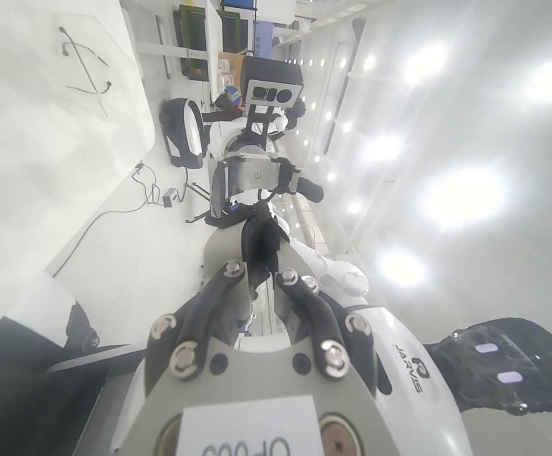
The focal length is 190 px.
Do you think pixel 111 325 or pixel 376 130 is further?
pixel 376 130

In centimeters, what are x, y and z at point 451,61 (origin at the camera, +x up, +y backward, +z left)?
(354.1, -413.0, -400.3)

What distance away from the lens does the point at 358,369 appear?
0.061 m

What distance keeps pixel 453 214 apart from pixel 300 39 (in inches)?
271.66

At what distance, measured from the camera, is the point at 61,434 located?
1.458 feet

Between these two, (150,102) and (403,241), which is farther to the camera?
(403,241)

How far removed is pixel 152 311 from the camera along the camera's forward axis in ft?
6.106

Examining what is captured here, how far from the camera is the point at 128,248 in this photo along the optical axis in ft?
4.879

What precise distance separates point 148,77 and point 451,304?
6195 millimetres

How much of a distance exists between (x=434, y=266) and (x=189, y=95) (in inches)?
231.33

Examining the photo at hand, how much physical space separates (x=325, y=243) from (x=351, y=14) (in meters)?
7.086

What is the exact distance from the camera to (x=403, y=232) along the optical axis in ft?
16.413

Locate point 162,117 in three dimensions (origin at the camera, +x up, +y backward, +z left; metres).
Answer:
(1.102, -1.950, 1.045)

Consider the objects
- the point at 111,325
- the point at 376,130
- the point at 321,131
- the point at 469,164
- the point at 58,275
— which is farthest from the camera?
the point at 321,131

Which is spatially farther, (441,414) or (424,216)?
(424,216)

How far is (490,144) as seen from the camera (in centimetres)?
357.0

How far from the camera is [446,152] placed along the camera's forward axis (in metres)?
4.180

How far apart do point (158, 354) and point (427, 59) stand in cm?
698.1

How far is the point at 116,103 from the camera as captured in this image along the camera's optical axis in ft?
1.103

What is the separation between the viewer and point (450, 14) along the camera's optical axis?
4.096 meters

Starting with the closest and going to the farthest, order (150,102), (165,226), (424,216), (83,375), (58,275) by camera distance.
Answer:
1. (83,375)
2. (58,275)
3. (150,102)
4. (165,226)
5. (424,216)

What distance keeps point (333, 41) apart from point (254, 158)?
8.488 metres

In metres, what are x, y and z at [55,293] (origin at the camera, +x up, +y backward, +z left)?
(-0.197, -0.567, 0.618)
